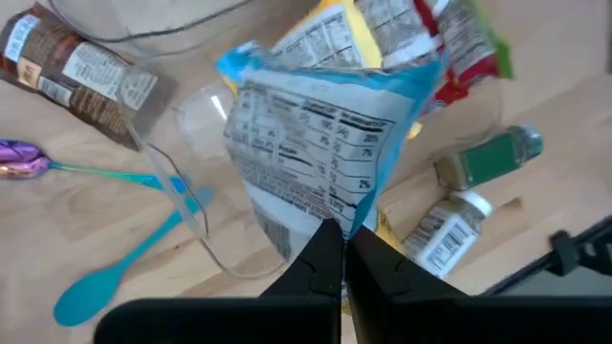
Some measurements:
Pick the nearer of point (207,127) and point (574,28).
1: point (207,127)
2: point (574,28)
1: point (207,127)

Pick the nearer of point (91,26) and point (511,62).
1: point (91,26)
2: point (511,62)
1: point (91,26)

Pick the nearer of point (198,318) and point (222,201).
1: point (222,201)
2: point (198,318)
2: point (198,318)

